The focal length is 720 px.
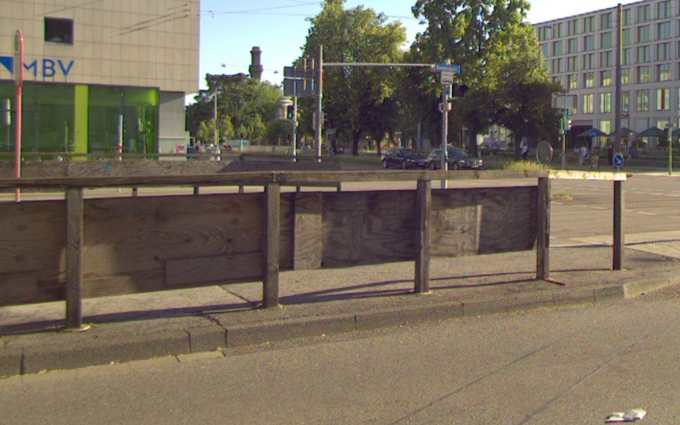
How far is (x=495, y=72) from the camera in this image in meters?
56.5

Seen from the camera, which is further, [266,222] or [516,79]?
[516,79]

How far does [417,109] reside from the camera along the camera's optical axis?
7076cm

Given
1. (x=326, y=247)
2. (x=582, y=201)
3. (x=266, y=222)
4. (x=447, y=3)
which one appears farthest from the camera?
(x=447, y=3)

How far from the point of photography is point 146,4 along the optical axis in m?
38.3

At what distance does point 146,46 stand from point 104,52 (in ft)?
6.80

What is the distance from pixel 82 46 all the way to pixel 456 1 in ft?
129

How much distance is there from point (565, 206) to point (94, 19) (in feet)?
96.2

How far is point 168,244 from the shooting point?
562 cm

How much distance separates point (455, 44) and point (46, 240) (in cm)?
6288

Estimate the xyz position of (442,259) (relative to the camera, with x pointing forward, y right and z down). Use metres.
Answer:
(8.25, 1.20, 0.52)

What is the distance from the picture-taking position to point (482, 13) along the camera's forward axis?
6454cm

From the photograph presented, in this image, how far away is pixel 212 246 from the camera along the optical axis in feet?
18.9

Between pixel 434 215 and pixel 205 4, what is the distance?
33.9 metres

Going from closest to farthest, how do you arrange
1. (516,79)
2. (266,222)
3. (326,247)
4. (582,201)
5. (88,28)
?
(266,222) < (326,247) < (582,201) < (88,28) < (516,79)

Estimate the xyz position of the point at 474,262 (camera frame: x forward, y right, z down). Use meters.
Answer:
(8.00, 1.52, 0.54)

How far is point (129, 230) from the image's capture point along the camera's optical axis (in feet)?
18.0

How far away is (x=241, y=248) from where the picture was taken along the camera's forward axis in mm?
5780

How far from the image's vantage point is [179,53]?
39283mm

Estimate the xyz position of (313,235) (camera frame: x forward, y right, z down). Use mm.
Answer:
(6092, -209, 176)

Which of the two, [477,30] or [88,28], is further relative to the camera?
[477,30]

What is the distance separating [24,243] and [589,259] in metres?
5.86

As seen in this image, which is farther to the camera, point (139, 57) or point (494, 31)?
point (494, 31)
